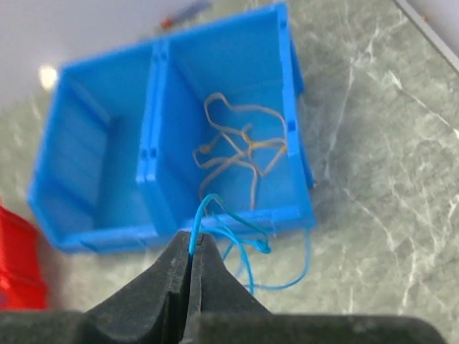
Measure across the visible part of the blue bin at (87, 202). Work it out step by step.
Real size ≈ 24.6 cm
Edges: (90, 59), (97, 252)
Size in the image = √((97 − 90)² + (252 − 59)²) = 193 px
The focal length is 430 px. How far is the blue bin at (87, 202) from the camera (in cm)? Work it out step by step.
Distance = focal length × real size ÷ size in the image = 430 × 24.6 ÷ 193 = 54.8 cm
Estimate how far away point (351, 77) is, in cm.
53.1
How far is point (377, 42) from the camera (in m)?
0.541
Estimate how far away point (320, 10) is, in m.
0.602
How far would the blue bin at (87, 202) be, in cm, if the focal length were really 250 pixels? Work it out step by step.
Distance = focal length × real size ÷ size in the image = 250 × 24.6 ÷ 193 = 31.9 cm
